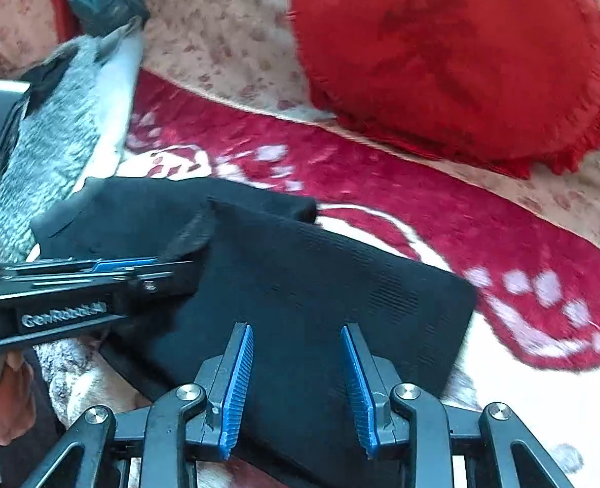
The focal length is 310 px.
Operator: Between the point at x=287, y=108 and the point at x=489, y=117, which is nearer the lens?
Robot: The point at x=489, y=117.
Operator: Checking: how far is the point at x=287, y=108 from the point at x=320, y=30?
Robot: 179mm.
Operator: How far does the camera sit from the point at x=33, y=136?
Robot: 293mm.
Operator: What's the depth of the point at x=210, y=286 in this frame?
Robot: 173mm.
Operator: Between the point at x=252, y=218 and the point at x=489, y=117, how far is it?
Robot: 257mm.
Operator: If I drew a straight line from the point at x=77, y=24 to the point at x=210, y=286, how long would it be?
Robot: 1045mm.
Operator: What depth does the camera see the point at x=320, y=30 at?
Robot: 296mm.
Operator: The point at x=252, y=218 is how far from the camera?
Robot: 187mm.
